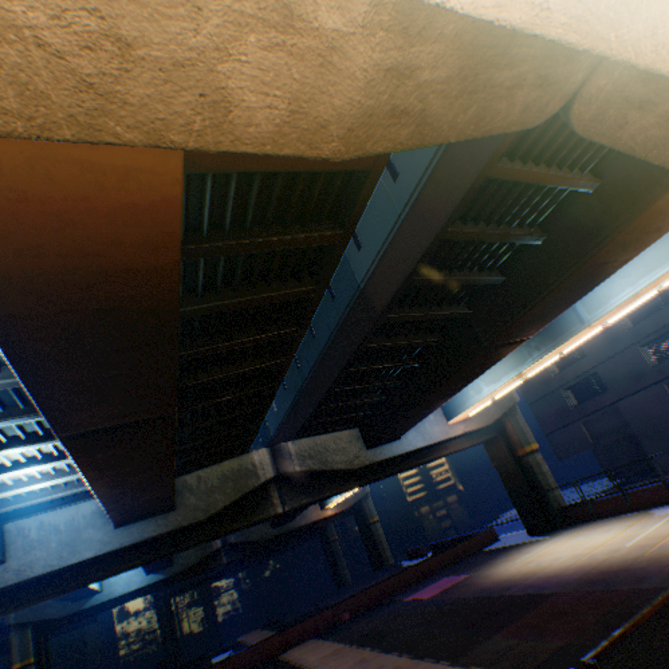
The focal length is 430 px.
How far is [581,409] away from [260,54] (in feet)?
122

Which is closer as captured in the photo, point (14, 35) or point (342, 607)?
point (14, 35)

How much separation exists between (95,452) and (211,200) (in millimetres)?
6457

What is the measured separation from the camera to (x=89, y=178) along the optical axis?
13.7ft

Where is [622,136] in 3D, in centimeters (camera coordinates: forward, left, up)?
(581, -404, 275)

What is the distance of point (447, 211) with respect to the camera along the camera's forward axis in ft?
30.0

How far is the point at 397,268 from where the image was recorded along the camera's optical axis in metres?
11.1

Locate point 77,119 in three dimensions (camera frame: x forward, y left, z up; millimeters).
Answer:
(2844, 1545, 1293)

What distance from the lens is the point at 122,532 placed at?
16.8 m

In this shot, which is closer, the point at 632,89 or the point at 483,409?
the point at 632,89

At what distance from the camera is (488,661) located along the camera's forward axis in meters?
10.1

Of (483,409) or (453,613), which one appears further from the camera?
(483,409)

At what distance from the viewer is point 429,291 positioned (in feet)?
41.1

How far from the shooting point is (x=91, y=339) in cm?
624

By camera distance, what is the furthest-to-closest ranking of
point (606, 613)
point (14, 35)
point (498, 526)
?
point (498, 526)
point (606, 613)
point (14, 35)

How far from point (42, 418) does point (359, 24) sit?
35.5 ft

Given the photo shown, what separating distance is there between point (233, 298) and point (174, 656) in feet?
283

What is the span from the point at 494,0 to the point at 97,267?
4.59 m

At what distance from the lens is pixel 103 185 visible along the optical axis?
4266mm

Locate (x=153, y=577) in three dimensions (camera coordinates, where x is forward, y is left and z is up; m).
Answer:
(37.78, 15.57, -21.26)

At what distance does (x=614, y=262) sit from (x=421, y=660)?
41.6 ft

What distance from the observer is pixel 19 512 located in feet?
53.4

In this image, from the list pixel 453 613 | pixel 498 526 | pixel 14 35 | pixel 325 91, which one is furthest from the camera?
pixel 498 526
